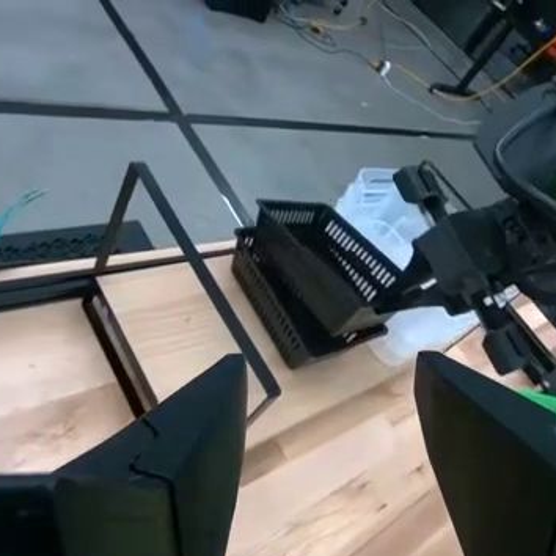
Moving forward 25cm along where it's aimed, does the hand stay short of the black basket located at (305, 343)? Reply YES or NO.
YES.
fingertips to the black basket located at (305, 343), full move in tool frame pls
Right by 0.8cm, down by 15.6cm, forward by 33.3cm.
